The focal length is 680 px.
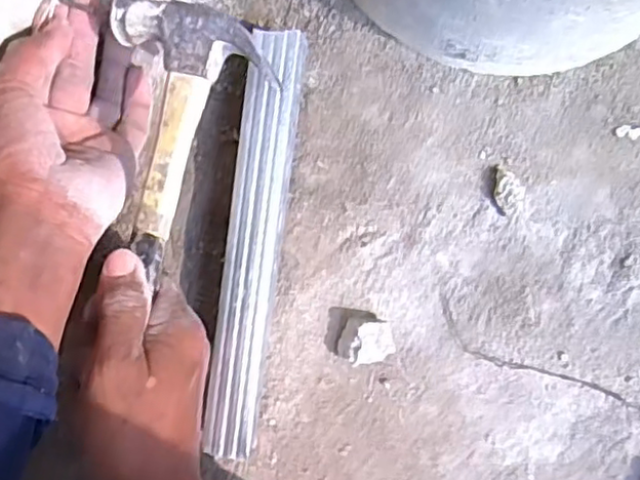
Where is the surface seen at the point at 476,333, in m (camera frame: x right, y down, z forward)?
(0.099, 0.059, 0.430)

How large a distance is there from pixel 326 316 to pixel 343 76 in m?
0.156

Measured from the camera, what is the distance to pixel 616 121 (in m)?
0.440

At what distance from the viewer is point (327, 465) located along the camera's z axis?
430mm

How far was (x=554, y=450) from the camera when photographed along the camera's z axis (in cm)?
42.7

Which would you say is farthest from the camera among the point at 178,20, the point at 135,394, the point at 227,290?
the point at 227,290

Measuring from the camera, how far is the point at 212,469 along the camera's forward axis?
0.431 m

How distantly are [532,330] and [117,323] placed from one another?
254 millimetres

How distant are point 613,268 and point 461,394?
126 mm

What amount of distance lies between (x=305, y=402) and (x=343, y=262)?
9.3cm

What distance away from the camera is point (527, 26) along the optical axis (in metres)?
0.349

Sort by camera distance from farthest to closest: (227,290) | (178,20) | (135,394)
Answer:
(227,290), (178,20), (135,394)

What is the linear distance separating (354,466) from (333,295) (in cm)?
10.8

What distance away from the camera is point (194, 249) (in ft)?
1.432

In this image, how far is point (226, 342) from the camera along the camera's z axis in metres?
0.400

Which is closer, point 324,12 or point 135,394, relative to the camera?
point 135,394

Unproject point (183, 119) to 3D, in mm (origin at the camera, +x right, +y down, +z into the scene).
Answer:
(-73, -64, 363)

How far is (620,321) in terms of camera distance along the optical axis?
42.9 centimetres

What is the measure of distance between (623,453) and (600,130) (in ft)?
0.671

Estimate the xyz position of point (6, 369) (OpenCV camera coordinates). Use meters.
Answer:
(-0.130, 0.054, 0.282)

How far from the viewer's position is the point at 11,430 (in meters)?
0.276

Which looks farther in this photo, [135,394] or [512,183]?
[512,183]

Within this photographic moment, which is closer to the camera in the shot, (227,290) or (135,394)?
(135,394)
